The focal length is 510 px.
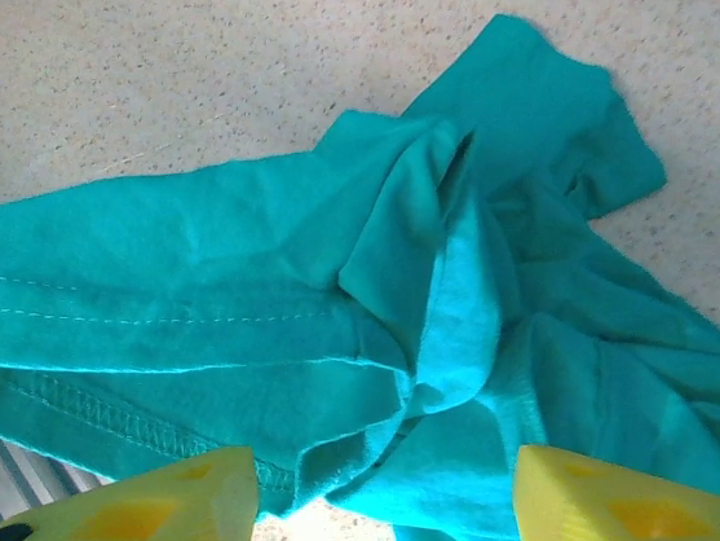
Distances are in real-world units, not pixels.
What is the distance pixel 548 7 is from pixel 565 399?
0.260m

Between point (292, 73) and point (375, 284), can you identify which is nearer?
point (375, 284)

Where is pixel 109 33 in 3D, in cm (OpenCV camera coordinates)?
(-21.9, -20.7, 45.0)

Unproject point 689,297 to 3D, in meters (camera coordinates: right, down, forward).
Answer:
(0.176, 0.014, 0.262)

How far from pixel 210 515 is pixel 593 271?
216mm

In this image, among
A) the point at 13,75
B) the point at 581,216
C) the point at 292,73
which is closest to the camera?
the point at 581,216

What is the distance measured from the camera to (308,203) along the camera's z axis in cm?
11.0

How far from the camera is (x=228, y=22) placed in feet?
1.346

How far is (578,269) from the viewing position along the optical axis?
23.4 centimetres

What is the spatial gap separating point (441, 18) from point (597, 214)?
17.6 centimetres

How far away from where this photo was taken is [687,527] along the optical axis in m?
0.063

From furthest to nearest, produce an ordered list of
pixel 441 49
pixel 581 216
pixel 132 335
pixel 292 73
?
pixel 292 73 → pixel 441 49 → pixel 581 216 → pixel 132 335

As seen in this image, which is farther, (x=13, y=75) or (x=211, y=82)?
(x=13, y=75)

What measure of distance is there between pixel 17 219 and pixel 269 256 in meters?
0.051

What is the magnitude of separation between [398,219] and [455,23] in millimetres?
290

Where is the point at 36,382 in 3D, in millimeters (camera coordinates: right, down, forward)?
(-74, 26, 116)

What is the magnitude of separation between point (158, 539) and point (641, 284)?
0.246 metres

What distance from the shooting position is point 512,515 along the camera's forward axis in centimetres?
20.4

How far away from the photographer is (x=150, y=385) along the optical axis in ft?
0.406

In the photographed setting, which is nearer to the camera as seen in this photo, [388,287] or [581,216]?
[388,287]

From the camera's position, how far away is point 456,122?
32.1 centimetres

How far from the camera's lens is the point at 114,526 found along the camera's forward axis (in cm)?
7.2

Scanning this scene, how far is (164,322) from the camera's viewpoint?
0.335 ft
